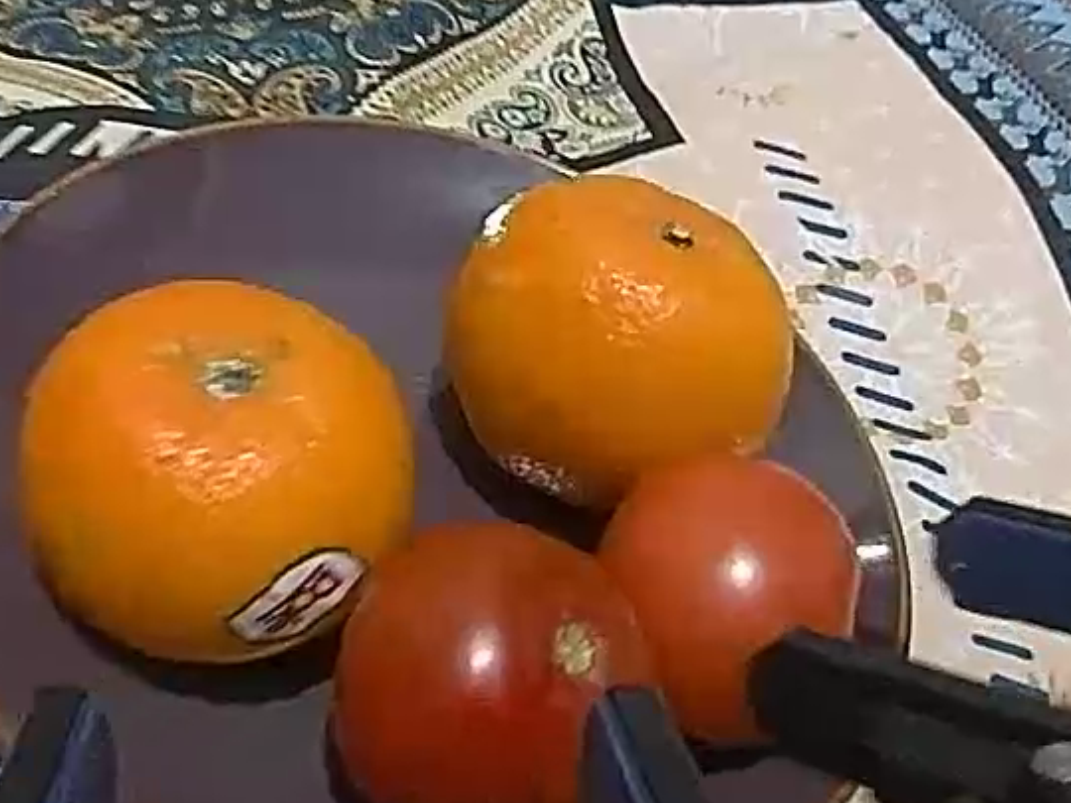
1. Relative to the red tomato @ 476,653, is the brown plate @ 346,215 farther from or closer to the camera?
Farther.
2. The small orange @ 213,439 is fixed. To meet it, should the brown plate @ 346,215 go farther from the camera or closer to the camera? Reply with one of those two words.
Closer.
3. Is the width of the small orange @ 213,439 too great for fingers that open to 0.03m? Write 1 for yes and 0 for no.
1
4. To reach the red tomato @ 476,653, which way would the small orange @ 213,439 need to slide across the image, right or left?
Right.
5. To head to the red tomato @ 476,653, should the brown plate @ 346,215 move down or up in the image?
Down.
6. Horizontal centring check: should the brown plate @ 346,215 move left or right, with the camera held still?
Right.
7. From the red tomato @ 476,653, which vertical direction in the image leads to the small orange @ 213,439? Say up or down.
Up.
